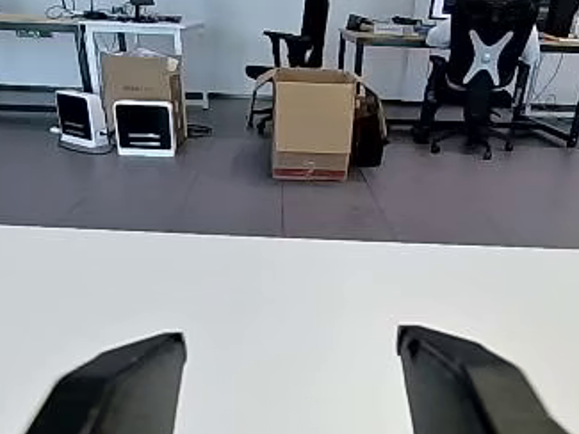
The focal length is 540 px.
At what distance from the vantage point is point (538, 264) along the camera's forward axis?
0.370 metres

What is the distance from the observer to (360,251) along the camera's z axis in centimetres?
37.5

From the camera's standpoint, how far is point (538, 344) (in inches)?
11.17

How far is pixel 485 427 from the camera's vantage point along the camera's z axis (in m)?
0.061

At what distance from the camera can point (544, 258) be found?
377 millimetres

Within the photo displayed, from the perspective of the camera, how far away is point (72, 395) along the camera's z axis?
69 mm

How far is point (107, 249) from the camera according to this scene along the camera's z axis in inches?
14.45

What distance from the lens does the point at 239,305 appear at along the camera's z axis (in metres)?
0.309

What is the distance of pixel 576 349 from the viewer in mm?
280
